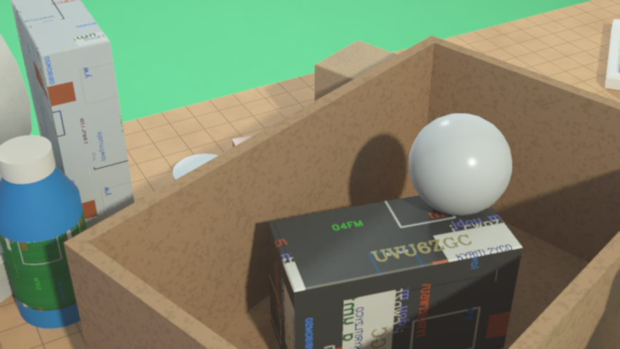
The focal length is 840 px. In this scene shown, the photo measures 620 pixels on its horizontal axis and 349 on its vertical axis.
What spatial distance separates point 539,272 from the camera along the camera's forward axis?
0.553 m

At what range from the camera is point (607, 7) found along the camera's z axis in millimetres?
908

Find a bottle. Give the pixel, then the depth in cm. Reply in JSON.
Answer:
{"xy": [39, 230], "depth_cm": 47.3}

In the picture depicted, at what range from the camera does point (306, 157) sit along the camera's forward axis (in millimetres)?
507

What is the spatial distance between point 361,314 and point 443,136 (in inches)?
4.12

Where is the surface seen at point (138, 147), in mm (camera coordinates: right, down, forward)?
(-140, -22, 683)

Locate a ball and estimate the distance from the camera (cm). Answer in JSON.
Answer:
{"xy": [460, 164], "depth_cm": 43.9}

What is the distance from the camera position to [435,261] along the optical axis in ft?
1.452

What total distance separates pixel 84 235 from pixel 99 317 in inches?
1.61

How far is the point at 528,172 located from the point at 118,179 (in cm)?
27.0

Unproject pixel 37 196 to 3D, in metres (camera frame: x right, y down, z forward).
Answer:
(-0.153, 0.012, 0.469)

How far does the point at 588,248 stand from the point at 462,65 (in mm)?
148

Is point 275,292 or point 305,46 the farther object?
point 305,46

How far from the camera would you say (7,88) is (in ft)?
1.633

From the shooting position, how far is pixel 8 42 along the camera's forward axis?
2.622m

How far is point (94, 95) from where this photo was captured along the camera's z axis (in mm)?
489

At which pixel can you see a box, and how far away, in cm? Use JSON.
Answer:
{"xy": [391, 278], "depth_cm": 43.9}

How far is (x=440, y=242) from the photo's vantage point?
455 millimetres

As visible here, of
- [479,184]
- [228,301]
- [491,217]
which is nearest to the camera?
[479,184]
